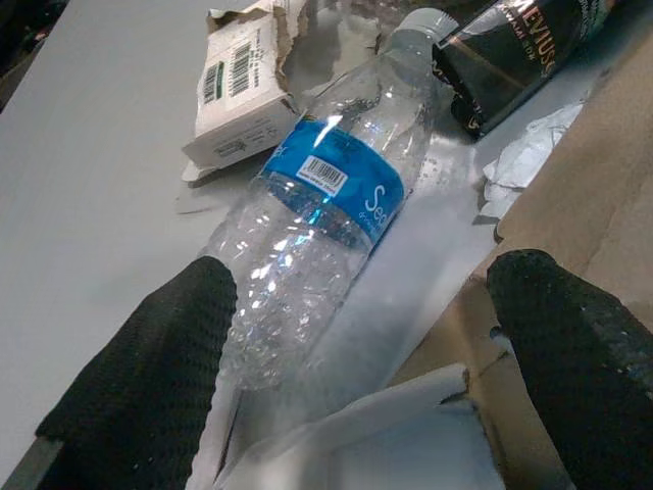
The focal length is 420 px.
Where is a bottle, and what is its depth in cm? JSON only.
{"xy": [298, 237], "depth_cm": 13.0}
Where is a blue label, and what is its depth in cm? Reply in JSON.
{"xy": [318, 155], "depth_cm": 13.0}
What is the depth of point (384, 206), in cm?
13.9
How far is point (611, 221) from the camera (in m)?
0.117
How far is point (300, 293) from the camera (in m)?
0.129
